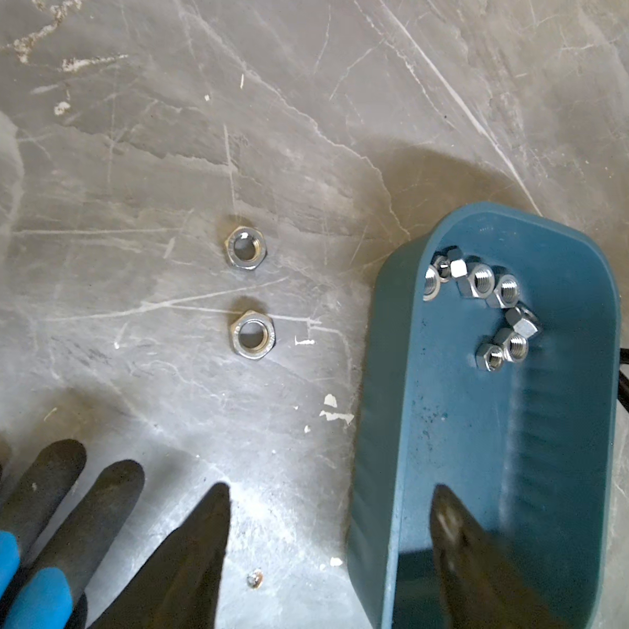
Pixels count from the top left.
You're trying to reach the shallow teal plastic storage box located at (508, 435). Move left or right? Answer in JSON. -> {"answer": "right"}
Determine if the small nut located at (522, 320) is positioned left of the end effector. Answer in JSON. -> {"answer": false}
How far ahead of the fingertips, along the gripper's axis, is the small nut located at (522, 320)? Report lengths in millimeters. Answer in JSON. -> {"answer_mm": 163}
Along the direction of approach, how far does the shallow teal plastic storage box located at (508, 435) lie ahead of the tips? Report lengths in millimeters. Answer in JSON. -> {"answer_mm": 139}
